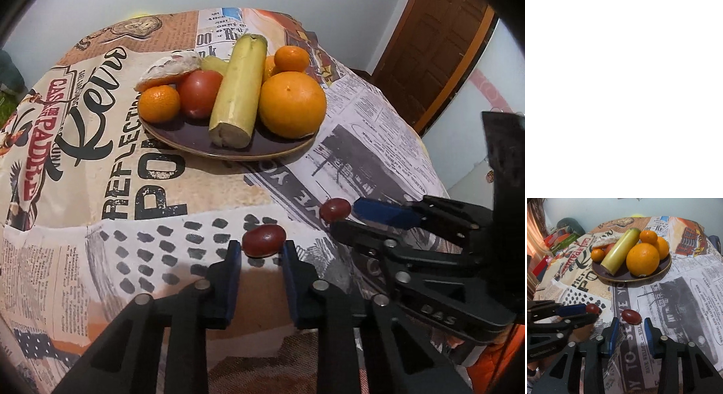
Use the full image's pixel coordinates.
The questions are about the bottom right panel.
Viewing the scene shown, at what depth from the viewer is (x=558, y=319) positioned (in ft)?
0.525

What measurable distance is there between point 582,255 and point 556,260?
15.2cm

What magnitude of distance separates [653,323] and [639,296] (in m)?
0.052

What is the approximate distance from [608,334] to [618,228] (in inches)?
19.19

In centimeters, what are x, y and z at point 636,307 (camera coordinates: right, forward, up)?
(1.8, 14.6, -1.8)

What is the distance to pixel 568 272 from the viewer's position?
0.268 metres

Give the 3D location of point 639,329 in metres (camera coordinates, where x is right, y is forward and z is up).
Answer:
(0.020, 0.125, -0.048)

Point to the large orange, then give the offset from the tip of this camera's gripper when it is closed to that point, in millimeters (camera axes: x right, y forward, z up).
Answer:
(643,258), offset (18, 5, 96)

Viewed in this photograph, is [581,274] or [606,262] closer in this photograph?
[606,262]

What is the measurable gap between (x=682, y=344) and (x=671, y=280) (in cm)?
12.5

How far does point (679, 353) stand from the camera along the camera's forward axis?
5.8 cm

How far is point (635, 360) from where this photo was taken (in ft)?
0.326

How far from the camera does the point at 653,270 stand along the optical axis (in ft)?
0.472

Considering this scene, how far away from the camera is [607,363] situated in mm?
102

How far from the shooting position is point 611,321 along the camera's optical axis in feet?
0.446

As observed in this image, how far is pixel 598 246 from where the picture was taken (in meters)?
0.191

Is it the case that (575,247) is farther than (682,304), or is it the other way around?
(575,247)

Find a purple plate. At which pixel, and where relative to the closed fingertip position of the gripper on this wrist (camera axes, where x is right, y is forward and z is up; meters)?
(633, 280), offset (0.005, 0.027, 0.066)

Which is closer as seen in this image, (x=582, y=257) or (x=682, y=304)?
(x=682, y=304)
